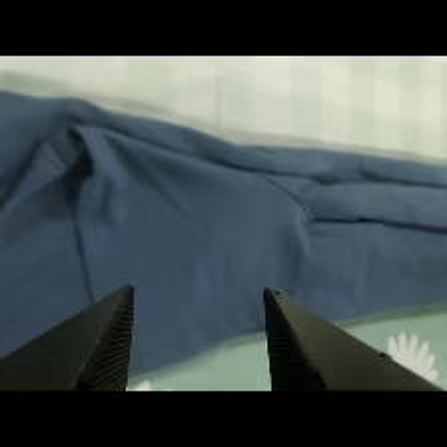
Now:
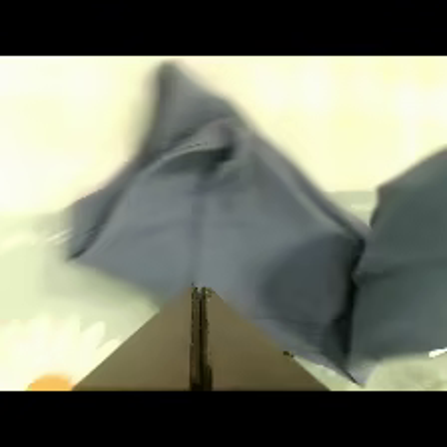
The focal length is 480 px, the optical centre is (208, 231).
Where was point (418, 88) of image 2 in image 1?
out of view
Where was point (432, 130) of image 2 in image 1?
out of view
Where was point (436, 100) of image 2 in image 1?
out of view
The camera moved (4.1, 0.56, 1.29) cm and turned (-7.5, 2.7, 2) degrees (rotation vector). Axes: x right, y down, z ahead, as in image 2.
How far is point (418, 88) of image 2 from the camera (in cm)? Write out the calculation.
Same point in image 1: out of view, so can't triangulate
Estimated depth ≈ 56.1 cm
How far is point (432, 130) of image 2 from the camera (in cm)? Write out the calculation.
Same point in image 1: out of view, so can't triangulate
Estimated depth ≈ 58.1 cm
